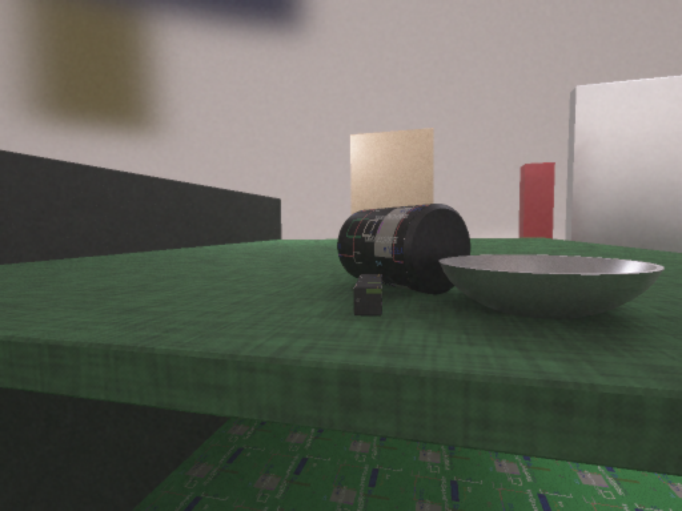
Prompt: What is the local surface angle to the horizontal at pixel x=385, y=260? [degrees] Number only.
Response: 77

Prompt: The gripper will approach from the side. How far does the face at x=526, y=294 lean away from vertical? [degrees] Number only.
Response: 39

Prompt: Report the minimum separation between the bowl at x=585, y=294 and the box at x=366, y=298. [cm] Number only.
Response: 4

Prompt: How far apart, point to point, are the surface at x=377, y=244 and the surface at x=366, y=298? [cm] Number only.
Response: 9

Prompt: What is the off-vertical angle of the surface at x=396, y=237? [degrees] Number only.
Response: 16

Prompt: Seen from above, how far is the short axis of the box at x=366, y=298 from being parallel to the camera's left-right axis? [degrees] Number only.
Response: 7

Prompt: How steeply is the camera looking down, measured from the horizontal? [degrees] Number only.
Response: 5

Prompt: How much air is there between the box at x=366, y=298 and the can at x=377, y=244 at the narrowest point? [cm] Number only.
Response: 1

